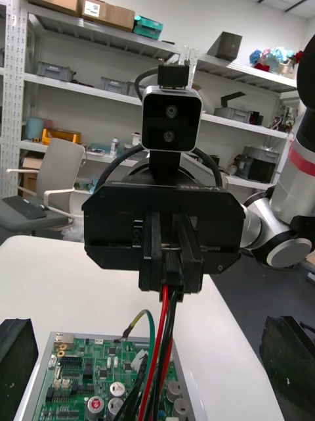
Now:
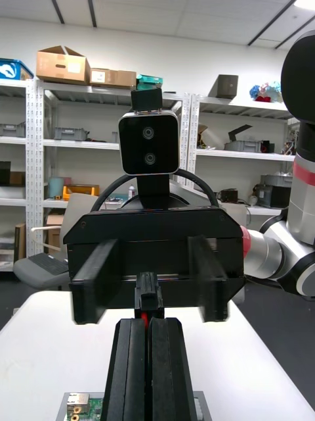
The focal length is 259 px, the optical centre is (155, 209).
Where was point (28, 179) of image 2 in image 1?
[5, 116]
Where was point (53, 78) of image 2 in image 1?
[40, 1]
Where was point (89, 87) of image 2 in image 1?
[80, 20]
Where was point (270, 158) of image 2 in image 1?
[257, 130]
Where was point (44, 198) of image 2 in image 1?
[22, 138]
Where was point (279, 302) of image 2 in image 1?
[240, 268]
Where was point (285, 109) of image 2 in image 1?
[282, 83]
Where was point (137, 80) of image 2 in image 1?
[135, 21]
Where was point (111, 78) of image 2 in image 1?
[106, 14]
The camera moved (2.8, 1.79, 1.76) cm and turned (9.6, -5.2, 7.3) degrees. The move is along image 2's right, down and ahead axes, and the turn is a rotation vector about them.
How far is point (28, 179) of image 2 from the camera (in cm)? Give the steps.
In image 1: (5, 116)
Lens distortion: small
Without the rotation = (5, 116) rotated by (-9.6, 5.2, -7.3) degrees = (33, 182)
Disparity in x = 33 − 28 = 5 px, too small to triangulate
Depth by eye ≈ 248.7 cm
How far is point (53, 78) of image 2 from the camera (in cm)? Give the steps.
In image 1: (40, 1)
Lens distortion: too large to triangulate
Depth by eye ≈ 230.7 cm
